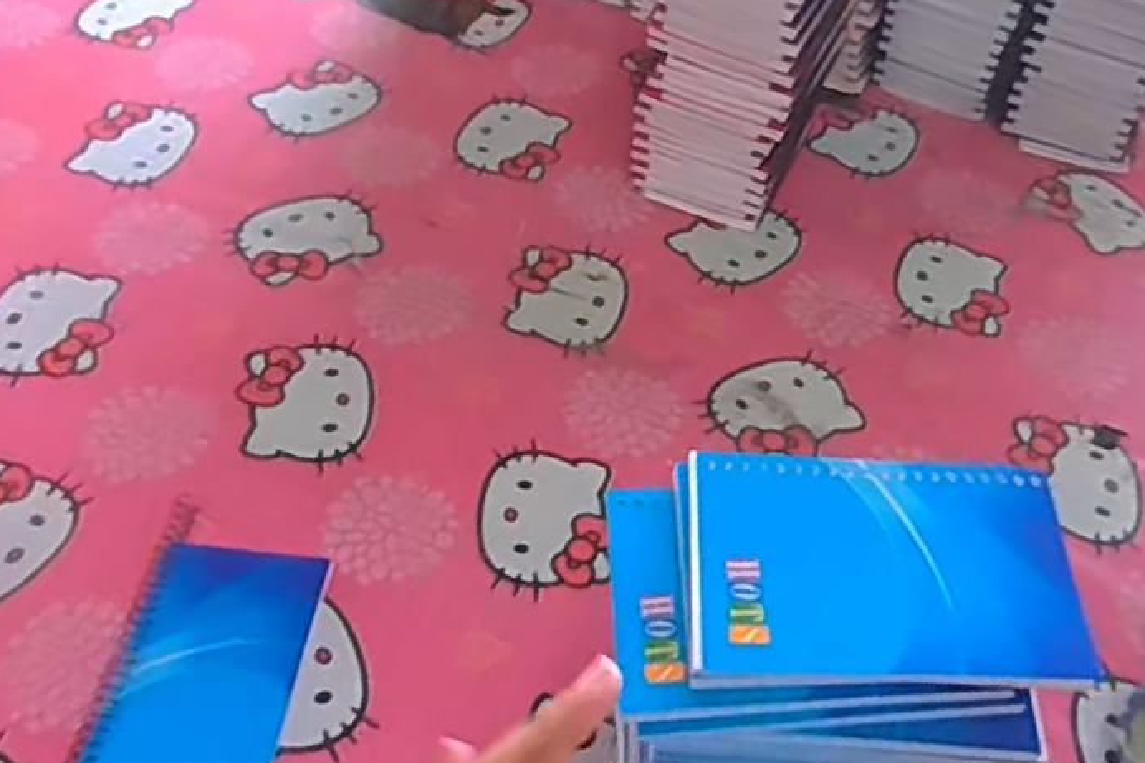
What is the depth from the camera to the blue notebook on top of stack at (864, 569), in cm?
35.2
